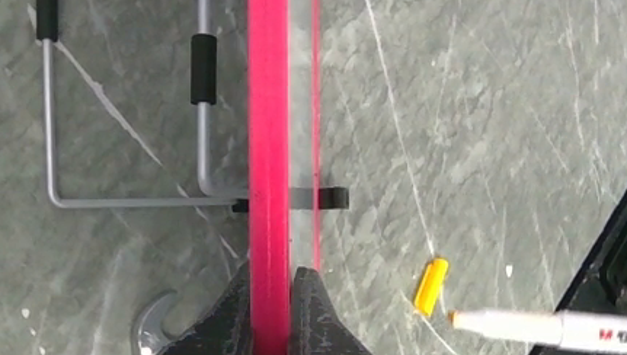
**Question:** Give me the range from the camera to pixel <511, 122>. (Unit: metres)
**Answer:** Depth: 0.520 m.

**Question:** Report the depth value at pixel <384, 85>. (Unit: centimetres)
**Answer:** Somewhere near 43.9 cm.

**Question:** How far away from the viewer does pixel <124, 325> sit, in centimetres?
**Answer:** Approximately 32.6 cm.

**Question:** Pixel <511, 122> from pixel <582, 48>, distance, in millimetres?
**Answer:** The distance is about 129 mm.

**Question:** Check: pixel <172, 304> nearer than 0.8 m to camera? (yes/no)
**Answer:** Yes.

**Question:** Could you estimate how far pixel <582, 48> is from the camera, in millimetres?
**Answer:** Close to 583 mm.

